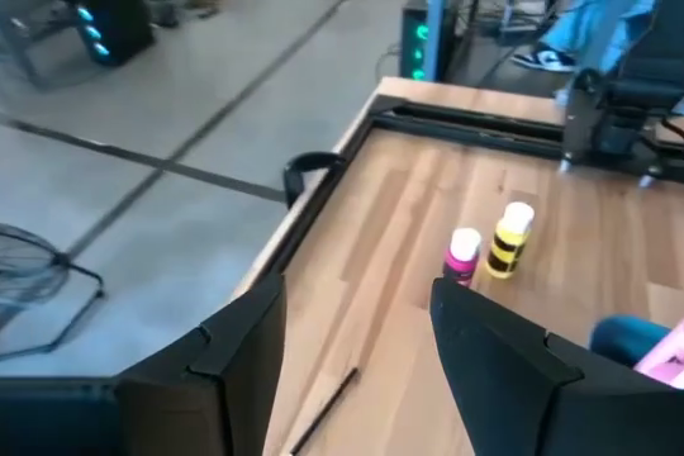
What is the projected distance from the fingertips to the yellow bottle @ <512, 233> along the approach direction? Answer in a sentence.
The forward distance from the fingertips along the gripper's pointing direction to the yellow bottle @ <512, 233> is 31.6 cm.
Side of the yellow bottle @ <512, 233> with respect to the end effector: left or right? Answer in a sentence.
Relative to the gripper, the yellow bottle @ <512, 233> is on the right.
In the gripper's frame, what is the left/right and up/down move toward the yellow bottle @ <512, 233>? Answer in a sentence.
The alignment correction needed for the yellow bottle @ <512, 233> in the gripper's frame is 19.1 cm to the right and 9.7 cm down.
